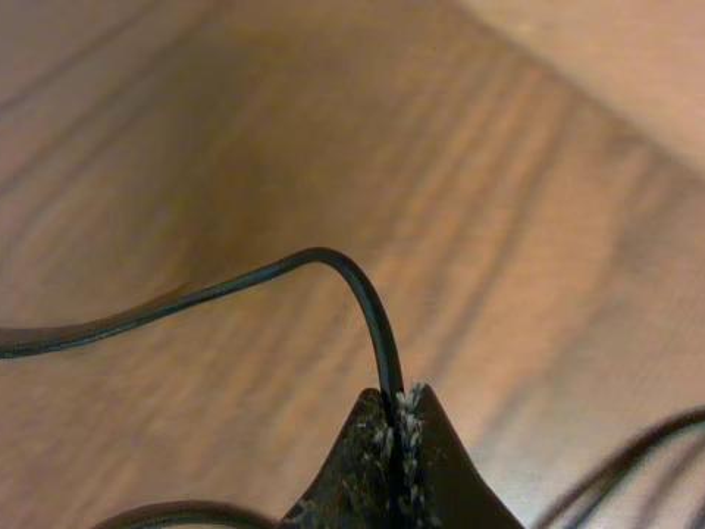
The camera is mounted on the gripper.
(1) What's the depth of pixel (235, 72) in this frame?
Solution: 7.3 in
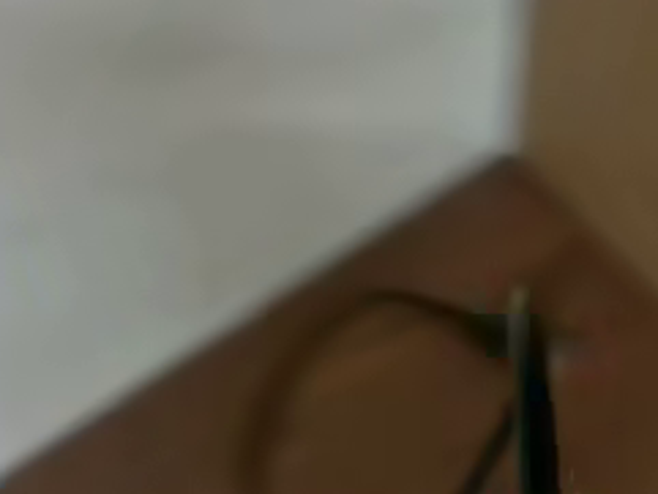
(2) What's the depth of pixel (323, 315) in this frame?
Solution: 17.1 in
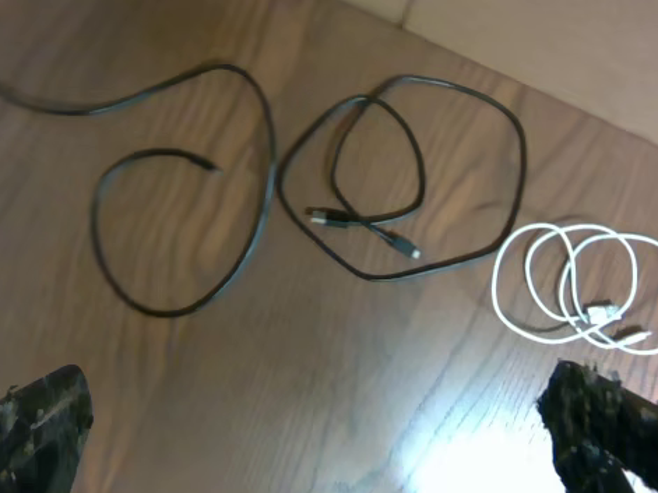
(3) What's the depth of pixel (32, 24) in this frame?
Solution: 16.2 in
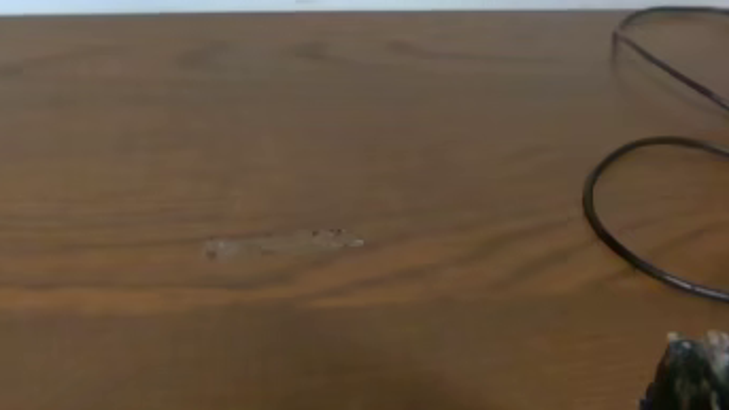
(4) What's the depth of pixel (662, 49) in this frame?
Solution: 23.3 in
